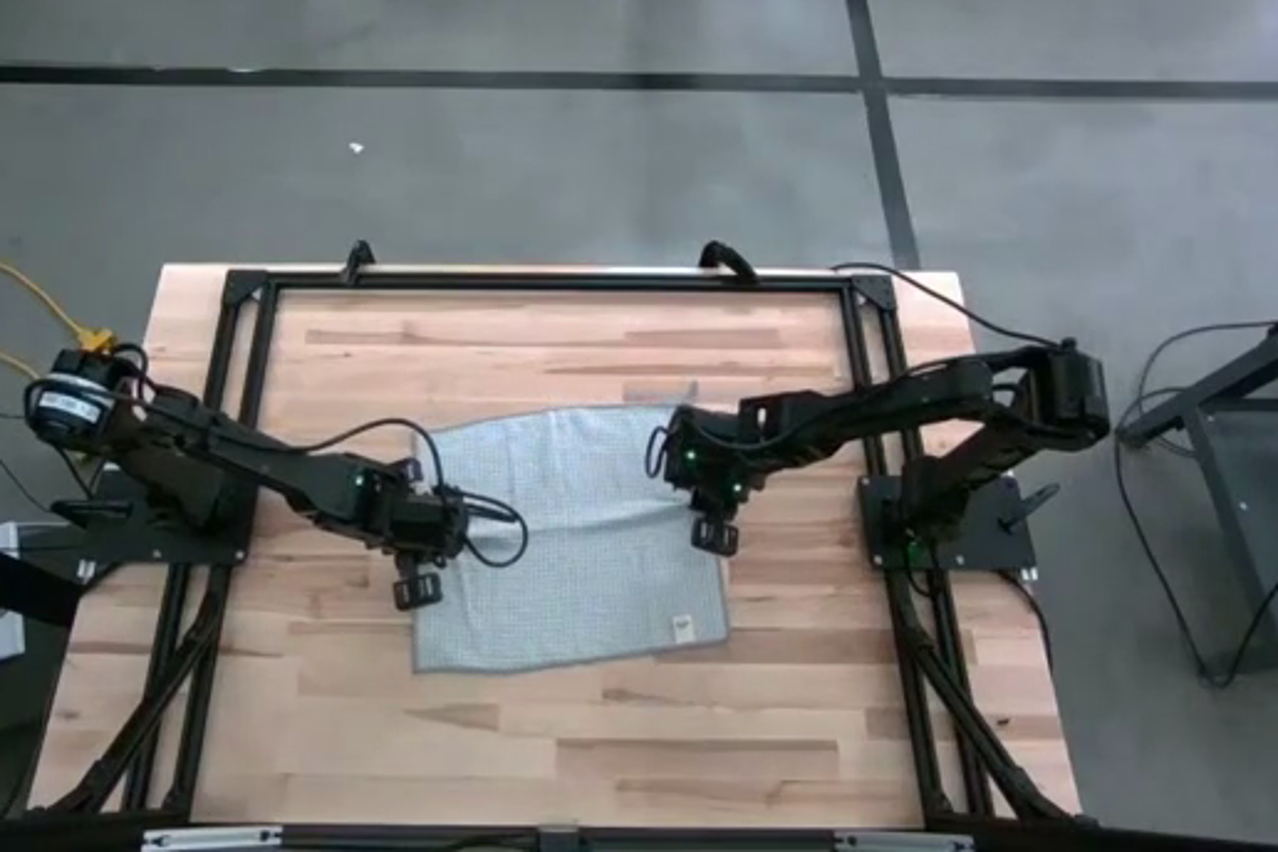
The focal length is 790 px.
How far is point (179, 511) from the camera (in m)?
0.888
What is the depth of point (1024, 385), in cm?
71.9
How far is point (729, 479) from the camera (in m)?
0.931
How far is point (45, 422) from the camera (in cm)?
67.0
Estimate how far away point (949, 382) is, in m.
0.701
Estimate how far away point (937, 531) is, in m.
0.918
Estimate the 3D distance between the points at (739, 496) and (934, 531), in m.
0.224
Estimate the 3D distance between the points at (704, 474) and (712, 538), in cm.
7.6
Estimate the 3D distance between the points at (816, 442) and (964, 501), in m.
0.220
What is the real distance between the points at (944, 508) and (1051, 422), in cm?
24.1
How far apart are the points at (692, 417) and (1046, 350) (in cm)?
33.3
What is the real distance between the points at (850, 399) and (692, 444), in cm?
17.4
